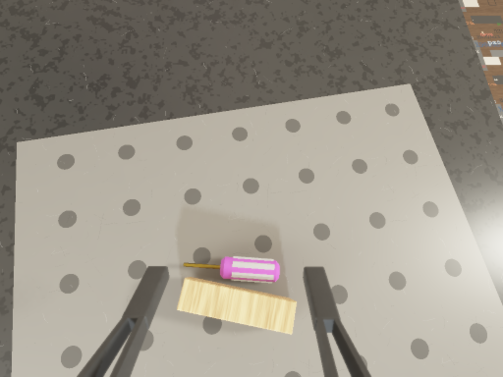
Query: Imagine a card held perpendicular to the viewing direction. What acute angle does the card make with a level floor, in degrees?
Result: 17°
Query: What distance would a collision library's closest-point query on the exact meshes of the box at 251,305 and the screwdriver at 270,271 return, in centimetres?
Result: 0.5 cm
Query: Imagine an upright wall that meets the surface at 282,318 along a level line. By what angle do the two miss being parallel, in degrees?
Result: 90°
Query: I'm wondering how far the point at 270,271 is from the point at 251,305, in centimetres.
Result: 3.2 cm
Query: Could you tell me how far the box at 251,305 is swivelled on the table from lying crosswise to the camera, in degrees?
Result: 12°
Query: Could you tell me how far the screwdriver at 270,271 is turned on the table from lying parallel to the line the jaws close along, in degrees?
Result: 4°
